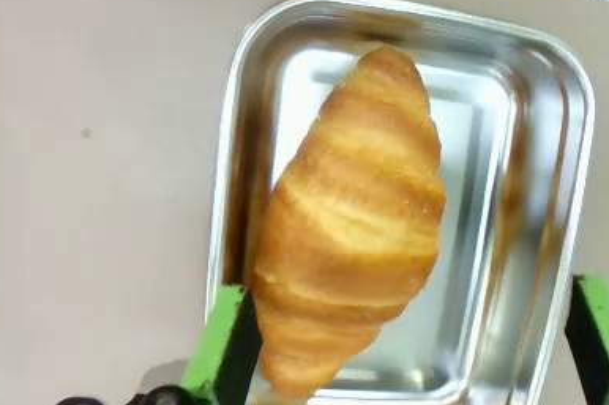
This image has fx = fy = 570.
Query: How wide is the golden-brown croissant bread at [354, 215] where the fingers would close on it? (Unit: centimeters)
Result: 6.4 cm
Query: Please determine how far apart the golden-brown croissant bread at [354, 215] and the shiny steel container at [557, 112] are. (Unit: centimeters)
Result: 8.6 cm
